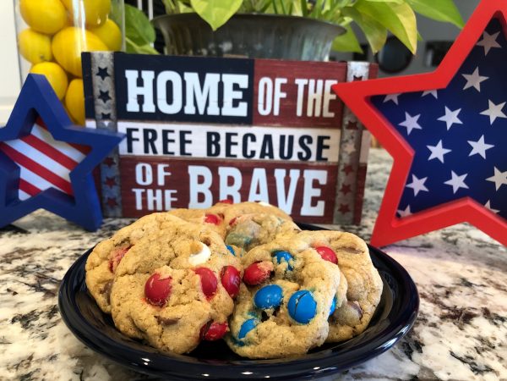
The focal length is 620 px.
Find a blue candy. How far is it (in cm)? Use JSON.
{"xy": [302, 306], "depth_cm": 27.1}
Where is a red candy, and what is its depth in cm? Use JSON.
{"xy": [207, 281], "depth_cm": 27.9}
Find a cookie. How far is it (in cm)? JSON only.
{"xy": [175, 287], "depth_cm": 28.0}
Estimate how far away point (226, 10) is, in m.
0.391
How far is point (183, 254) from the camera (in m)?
0.291
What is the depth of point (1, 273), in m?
0.360
